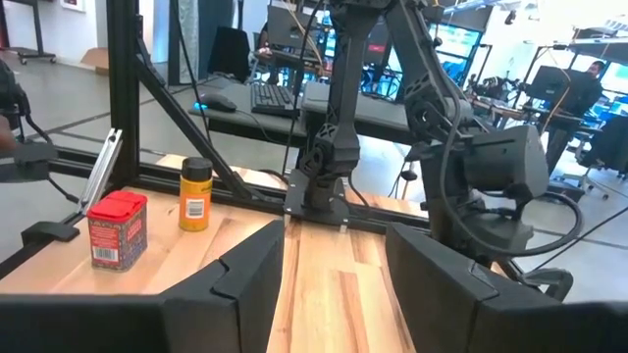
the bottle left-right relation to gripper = left
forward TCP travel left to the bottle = 13.7 inches
